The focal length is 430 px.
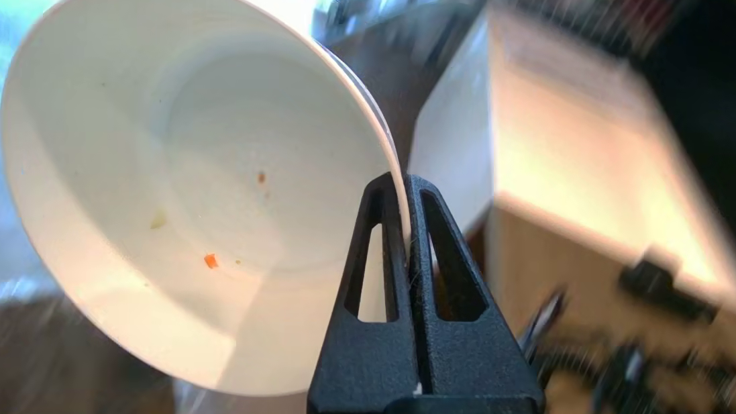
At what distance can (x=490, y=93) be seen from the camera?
2.516ft

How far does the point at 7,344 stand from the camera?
328 mm

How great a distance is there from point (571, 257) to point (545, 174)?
167mm

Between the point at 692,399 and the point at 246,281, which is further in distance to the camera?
the point at 692,399

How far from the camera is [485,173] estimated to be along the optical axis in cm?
60.5

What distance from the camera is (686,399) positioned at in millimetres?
414

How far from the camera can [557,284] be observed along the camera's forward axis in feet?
1.530

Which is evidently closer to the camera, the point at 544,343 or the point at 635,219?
the point at 544,343

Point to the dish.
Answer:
[190, 182]

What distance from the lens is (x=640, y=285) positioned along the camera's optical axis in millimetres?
522

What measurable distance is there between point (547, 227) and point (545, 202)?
58mm

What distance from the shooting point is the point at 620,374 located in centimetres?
40.4

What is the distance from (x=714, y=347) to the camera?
0.498 meters

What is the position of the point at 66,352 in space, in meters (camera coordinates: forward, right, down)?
(0.356, -0.252, 0.121)

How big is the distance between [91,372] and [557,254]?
48.7 centimetres

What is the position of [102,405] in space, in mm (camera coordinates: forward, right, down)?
(377, -234, 175)

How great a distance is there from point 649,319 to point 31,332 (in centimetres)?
60.3

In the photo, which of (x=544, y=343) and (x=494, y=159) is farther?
(x=494, y=159)
